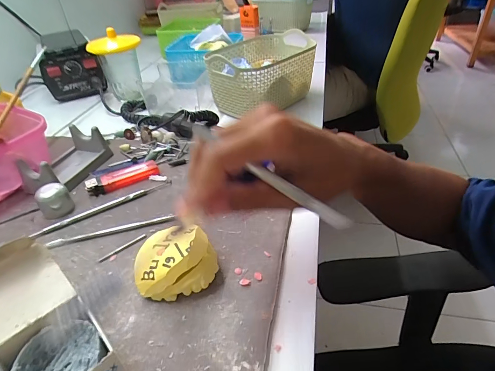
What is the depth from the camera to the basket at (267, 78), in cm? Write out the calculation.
Edges: (206, 69), (316, 48)
Actual size across the view: about 17.8 cm
Size in the image = sqrt((316 - 206)^2 + (69 - 48)^2) = 112 px
Focal length: about 320 px
Depth = focal length * actual size / size in the image = 320 * 17.8 / 112 = 50.9 cm
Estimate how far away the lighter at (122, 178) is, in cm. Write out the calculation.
Edges: (85, 189), (158, 166)
Actual size across the view: about 8.7 cm
Size in the image = sqrt((158 - 85)^2 + (189 - 166)^2) = 77 px
Depth = focal length * actual size / size in the image = 320 * 8.7 / 77 = 36.2 cm
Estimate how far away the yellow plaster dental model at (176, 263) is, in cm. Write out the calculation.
Edges: (134, 263), (218, 263)
Actual size across the view: about 6.5 cm
Size in the image = 218 - 134 = 84 px
Depth = focal length * actual size / size in the image = 320 * 6.5 / 84 = 24.8 cm
